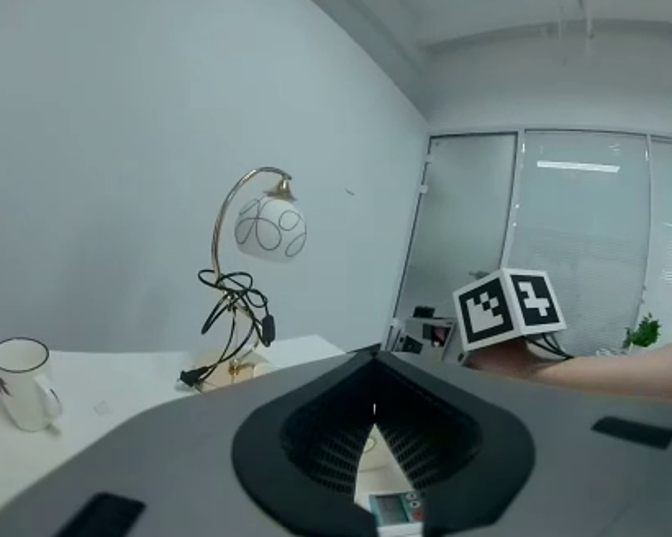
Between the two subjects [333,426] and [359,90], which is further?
[359,90]

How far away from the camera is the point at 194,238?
1.123m

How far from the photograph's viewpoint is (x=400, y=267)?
2389 millimetres

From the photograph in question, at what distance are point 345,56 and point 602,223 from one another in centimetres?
225.3

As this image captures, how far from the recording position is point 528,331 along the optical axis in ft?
0.560

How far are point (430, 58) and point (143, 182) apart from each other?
307.0 cm

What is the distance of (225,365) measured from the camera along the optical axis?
0.455 meters

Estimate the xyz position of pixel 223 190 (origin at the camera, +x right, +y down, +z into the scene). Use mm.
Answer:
(-564, -371, 1157)

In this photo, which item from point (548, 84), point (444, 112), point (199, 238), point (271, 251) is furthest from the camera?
point (444, 112)

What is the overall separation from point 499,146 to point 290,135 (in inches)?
70.76

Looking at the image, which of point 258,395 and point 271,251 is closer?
point 258,395

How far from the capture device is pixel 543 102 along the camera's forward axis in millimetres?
1393

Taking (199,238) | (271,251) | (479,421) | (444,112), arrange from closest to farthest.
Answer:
(479,421), (271,251), (199,238), (444,112)

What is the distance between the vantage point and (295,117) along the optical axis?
1283 mm

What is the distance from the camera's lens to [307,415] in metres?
0.069

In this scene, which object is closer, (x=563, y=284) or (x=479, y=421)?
(x=479, y=421)

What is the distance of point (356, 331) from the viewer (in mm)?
2135

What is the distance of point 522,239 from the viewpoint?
1.625 metres

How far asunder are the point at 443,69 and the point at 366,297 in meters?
2.641

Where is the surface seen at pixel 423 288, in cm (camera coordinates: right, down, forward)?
(82.5, 20.8, 226.3)

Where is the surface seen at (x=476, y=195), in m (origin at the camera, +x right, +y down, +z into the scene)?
(1.237, -0.632, 1.911)

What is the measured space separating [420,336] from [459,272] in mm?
1962

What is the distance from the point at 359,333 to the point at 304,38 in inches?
88.71
